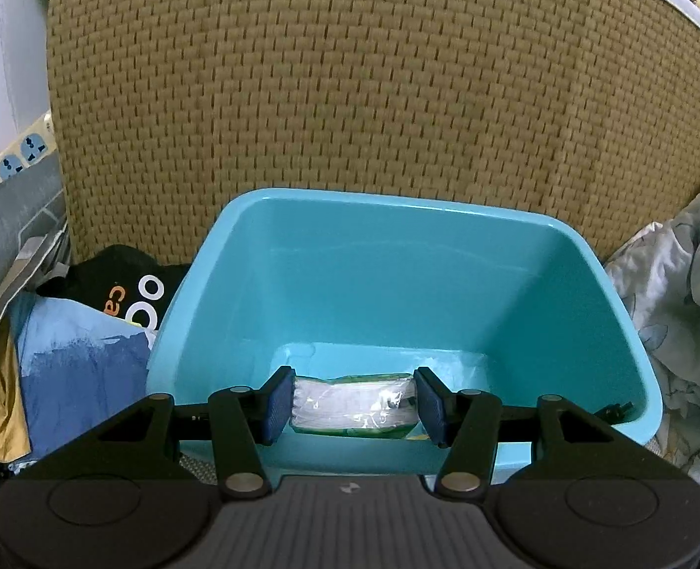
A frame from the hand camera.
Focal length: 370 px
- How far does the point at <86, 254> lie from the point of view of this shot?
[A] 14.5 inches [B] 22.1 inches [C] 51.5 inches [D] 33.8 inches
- [A] 14.5 inches
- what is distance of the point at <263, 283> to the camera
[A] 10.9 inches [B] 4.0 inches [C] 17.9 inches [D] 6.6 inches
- [A] 10.9 inches
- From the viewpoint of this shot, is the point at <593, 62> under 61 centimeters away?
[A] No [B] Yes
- [B] Yes
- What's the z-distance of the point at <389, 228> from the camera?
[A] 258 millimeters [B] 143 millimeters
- [A] 258 millimeters
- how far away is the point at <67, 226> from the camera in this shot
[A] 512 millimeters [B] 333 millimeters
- [B] 333 millimeters
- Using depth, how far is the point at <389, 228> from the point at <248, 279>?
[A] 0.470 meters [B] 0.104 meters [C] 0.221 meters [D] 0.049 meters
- [B] 0.104 meters
